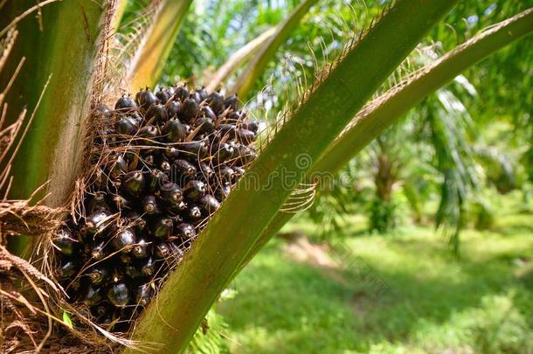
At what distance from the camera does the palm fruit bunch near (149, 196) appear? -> 106.8 centimeters
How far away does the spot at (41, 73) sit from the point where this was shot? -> 98.2 centimeters
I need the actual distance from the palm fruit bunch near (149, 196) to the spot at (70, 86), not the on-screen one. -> 20.4 centimeters
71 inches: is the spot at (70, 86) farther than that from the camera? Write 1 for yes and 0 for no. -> 0
